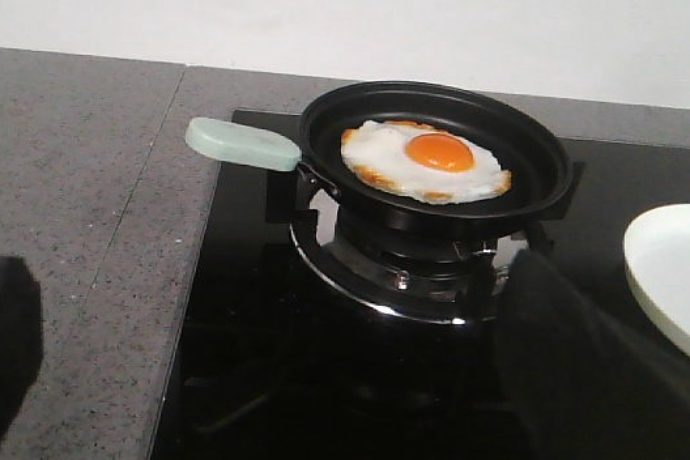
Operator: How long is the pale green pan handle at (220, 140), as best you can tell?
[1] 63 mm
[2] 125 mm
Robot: [1]
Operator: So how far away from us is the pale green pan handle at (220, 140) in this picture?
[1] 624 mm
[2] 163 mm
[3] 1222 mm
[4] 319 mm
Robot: [4]
